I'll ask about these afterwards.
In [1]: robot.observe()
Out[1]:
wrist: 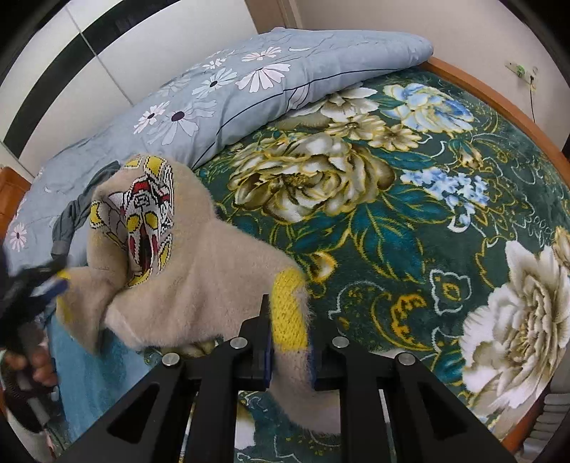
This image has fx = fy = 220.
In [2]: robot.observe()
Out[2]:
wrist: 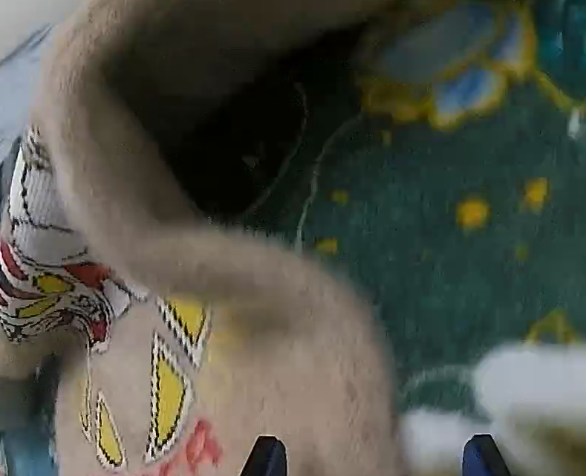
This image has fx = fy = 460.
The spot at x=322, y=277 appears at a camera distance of 15.1cm.
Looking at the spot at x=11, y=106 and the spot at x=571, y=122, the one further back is the spot at x=11, y=106.
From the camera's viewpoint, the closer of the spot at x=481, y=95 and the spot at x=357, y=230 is the spot at x=481, y=95.
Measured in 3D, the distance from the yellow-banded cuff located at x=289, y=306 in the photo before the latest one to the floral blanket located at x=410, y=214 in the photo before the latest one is 19.7cm.
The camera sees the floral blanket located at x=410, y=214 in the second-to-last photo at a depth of 21.8cm.
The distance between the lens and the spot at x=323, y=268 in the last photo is 16.4cm.
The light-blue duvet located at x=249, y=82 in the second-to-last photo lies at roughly 35.5cm from the camera.
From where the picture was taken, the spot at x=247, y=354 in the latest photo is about 16.6cm away.
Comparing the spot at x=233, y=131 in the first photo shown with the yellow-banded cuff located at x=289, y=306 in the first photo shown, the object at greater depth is the spot at x=233, y=131 in the first photo shown.
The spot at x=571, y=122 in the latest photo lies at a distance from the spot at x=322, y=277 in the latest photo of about 9.3cm.
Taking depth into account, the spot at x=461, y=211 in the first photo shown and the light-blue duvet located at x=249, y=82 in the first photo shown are 43.9cm apart.
